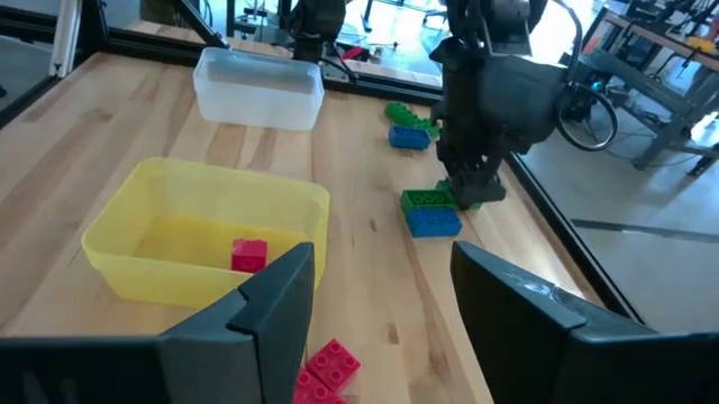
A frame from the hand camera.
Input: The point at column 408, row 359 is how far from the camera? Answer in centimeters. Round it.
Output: 33
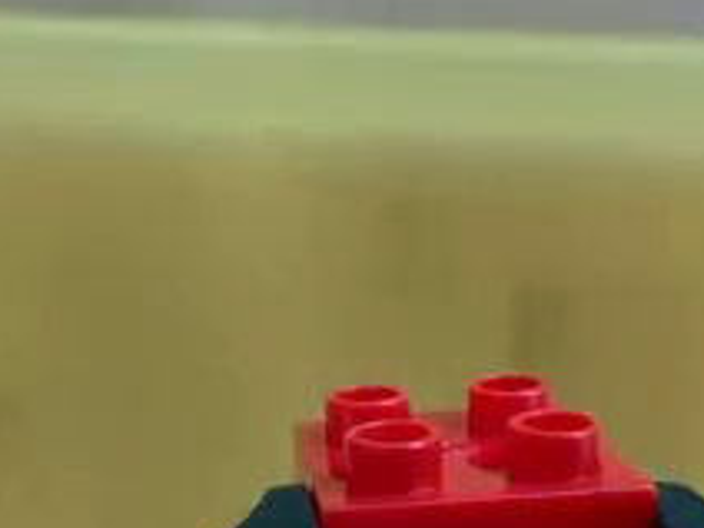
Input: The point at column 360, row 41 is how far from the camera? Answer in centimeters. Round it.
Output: 18
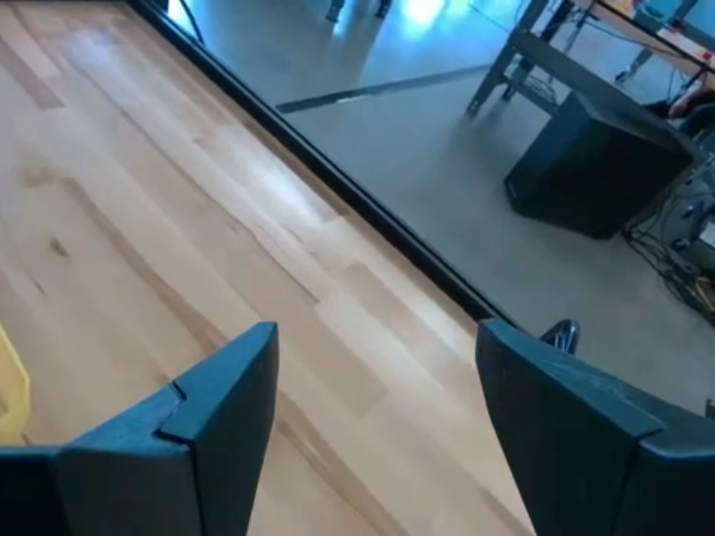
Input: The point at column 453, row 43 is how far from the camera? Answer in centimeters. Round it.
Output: 373
